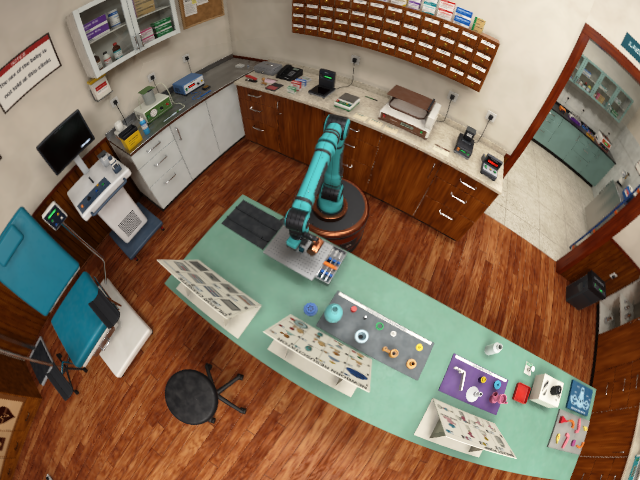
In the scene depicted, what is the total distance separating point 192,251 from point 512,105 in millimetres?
2462

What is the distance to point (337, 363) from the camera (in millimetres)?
878

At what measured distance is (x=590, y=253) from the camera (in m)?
1.743

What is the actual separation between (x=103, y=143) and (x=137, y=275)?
1291 millimetres

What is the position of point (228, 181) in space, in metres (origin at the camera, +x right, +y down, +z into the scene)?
(-0.965, -0.617, 2.596)

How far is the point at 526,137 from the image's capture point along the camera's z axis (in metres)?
1.562

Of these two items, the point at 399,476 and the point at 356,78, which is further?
the point at 356,78

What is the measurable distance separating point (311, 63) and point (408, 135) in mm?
1274

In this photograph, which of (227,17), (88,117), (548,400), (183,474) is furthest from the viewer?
(227,17)

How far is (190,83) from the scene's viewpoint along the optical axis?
6.442ft

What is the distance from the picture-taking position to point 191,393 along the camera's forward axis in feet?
3.716

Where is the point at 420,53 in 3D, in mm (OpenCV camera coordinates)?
(787, -1460, 1578)

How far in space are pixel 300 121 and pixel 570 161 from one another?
16.954 feet

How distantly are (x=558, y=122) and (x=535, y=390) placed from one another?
15.565 ft

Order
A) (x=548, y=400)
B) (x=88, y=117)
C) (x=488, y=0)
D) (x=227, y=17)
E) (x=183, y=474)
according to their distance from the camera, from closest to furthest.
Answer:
(x=548, y=400) → (x=488, y=0) → (x=183, y=474) → (x=88, y=117) → (x=227, y=17)

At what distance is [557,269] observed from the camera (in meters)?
2.222

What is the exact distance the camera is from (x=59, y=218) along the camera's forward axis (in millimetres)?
1182

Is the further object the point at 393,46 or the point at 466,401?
the point at 393,46

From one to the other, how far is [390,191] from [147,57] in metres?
2.639

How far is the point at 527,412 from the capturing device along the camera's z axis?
87.7 centimetres

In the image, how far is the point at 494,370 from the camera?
1.017 meters

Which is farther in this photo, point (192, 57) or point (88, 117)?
point (192, 57)

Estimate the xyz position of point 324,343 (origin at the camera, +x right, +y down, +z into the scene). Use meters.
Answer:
(0.018, 0.420, 1.005)
